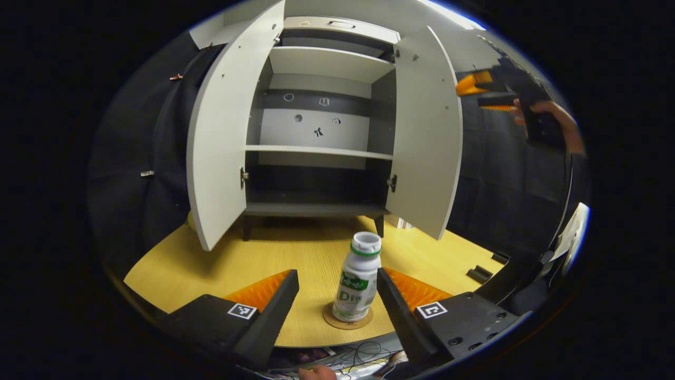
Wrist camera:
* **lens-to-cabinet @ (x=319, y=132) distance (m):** 0.745
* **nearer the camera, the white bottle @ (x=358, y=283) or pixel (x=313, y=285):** white bottle @ (x=358, y=283)
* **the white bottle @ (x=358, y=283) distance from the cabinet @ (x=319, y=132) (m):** 0.726
